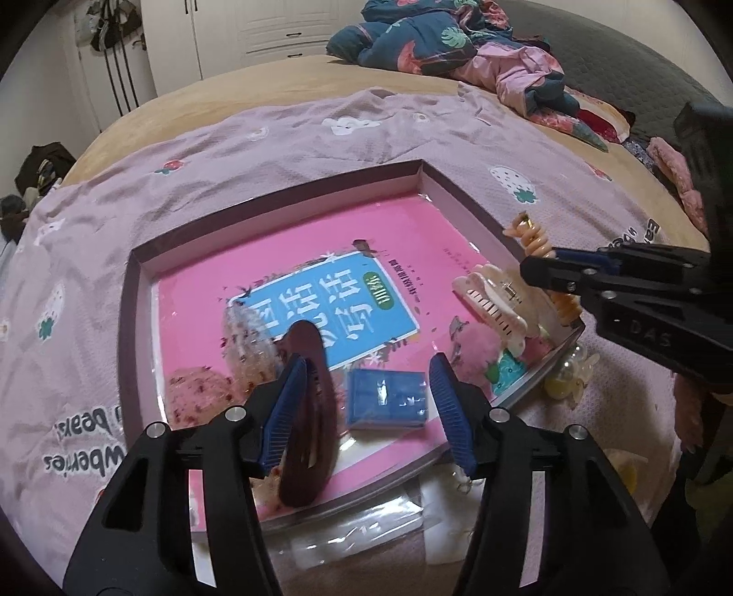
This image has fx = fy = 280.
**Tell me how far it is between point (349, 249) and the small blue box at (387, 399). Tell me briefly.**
13.5 centimeters

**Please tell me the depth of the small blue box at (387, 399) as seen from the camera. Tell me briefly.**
Somewhere near 14.1 centimeters.

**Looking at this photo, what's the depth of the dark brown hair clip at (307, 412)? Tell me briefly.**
13.6 centimeters from the camera.

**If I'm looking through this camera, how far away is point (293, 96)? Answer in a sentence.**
That's 55.1 centimeters.

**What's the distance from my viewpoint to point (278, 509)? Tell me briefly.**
Depth: 10.7 centimeters.

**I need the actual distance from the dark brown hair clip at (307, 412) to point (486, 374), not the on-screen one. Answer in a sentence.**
My estimate is 10.5 centimeters.

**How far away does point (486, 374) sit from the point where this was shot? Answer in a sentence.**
That's 15.3 centimeters.

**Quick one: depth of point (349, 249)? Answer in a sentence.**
Its depth is about 23.6 centimeters.

